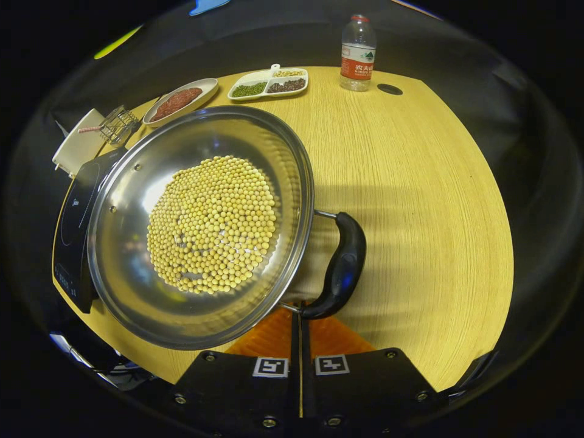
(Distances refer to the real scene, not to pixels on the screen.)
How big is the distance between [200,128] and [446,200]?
1.073 feet

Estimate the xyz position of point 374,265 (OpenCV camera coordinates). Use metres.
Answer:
(0.079, 0.051, 0.171)

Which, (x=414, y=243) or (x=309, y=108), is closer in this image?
(x=414, y=243)

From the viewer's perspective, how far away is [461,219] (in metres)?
0.173

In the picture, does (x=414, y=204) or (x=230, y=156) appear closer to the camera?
(x=414, y=204)

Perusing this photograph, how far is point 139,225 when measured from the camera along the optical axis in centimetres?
20.6

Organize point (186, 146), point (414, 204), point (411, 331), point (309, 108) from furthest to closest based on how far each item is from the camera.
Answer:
point (309, 108)
point (186, 146)
point (414, 204)
point (411, 331)

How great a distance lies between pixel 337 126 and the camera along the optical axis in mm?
248

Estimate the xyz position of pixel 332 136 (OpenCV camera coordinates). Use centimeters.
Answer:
(5.5, -12.8, 24.0)

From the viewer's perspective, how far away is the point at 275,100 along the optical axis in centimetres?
29.5

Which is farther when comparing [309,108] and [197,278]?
[309,108]

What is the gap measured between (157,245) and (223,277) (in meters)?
0.107

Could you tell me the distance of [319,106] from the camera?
273mm

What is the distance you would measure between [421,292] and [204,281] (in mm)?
222

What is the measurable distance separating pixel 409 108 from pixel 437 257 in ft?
0.991

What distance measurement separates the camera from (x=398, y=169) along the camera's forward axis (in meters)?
0.209

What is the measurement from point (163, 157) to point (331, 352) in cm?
30.0

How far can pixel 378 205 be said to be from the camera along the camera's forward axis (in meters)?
0.194

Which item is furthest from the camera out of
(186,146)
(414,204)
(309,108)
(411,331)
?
(309,108)

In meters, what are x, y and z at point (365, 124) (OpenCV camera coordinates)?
(0.109, -0.161, 0.245)

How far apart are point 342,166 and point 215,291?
21.0cm

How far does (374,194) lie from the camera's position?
199 millimetres

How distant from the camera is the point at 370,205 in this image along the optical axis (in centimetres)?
19.5
